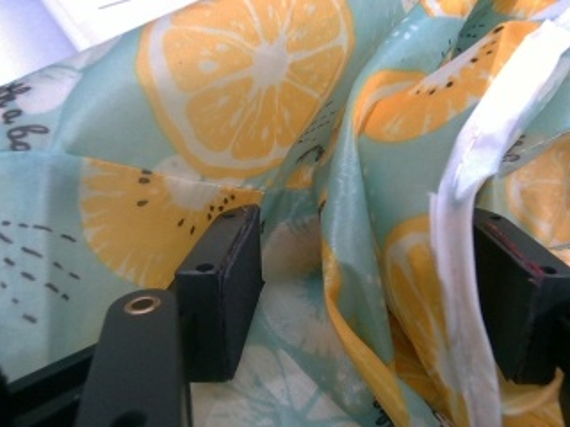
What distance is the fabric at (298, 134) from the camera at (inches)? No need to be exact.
approx. 4 in
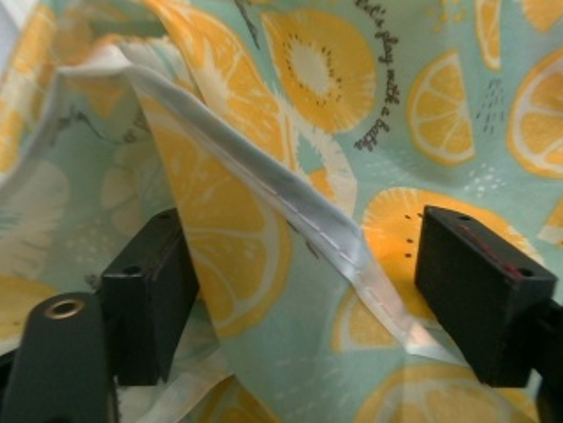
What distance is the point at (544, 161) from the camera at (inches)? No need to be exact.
approx. 6 in
